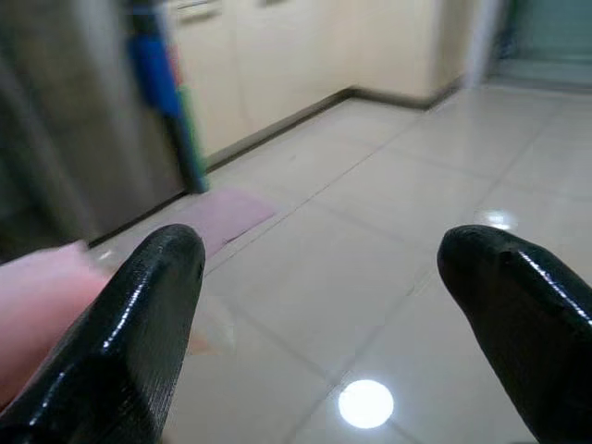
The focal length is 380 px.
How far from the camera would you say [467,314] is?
0.10 metres

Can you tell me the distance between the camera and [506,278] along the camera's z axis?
0.08m

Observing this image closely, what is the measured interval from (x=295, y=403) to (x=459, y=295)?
0.82m

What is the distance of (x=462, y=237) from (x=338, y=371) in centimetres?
84.1

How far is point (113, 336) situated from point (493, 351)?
78 mm

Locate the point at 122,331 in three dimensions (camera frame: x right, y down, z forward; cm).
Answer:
(-2.9, 1.9, 6.1)

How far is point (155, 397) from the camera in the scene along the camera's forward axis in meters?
0.07

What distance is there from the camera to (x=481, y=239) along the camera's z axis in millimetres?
86

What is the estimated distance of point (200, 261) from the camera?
9.6 cm

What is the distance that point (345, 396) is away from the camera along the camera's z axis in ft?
2.68

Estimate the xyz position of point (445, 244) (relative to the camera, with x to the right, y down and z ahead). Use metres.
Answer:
(0.039, 0.007, 0.099)

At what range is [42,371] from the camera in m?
0.06

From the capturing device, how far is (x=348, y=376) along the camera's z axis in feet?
2.78

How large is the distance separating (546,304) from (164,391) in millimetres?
73

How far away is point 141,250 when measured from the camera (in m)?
0.08

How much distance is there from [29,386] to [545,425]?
8.8 cm

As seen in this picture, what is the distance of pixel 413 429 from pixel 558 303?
0.83 metres

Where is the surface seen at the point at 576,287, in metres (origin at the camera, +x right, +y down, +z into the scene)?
(0.049, 0.012, 0.065)
